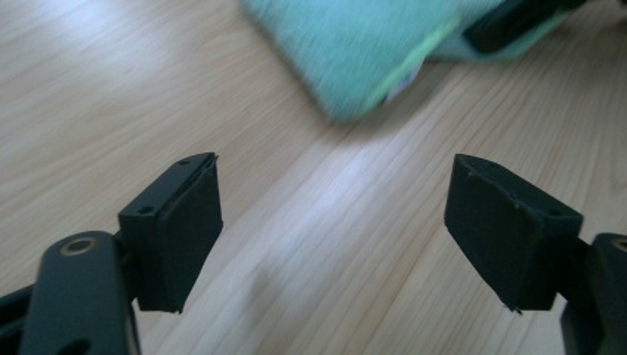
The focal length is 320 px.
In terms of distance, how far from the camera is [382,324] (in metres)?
0.128

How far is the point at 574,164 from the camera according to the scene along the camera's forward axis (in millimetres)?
164

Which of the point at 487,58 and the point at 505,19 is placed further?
the point at 487,58

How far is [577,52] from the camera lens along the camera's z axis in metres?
0.205

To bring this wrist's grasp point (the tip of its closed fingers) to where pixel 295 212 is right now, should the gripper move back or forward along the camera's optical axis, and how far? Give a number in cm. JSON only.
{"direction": "forward", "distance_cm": 3.9}

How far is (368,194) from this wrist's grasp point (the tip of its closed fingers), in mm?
46

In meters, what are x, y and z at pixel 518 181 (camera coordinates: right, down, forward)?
(0.053, 0.001, 0.082)

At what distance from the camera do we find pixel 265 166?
0.163m

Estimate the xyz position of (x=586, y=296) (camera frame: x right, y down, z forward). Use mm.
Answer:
(55, 24, 64)

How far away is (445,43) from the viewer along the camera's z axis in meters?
0.189

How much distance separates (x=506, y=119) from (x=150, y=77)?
0.210 meters

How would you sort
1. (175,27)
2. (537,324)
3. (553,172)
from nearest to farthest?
(537,324) → (553,172) → (175,27)

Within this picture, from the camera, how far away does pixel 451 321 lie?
0.128 metres

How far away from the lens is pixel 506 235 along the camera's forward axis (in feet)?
0.254

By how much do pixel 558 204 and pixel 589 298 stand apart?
20 mm

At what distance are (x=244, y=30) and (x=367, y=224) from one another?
0.155 metres

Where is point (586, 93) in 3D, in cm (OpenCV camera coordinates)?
(16.2, -4.9, 18.8)

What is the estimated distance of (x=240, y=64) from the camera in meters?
0.199

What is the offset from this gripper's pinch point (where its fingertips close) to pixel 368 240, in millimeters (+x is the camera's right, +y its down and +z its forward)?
(15, 22, 32)

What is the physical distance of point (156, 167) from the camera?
0.536ft

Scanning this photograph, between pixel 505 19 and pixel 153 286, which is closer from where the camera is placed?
pixel 153 286

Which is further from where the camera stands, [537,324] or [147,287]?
[537,324]

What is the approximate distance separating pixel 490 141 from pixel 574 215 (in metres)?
0.114

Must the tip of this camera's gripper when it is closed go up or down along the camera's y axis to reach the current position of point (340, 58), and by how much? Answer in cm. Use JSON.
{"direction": "up", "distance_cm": 7.1}

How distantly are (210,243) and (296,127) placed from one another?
0.094 meters

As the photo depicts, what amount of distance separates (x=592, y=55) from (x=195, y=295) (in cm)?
27.0

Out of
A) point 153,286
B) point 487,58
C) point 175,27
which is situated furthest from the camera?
point 175,27
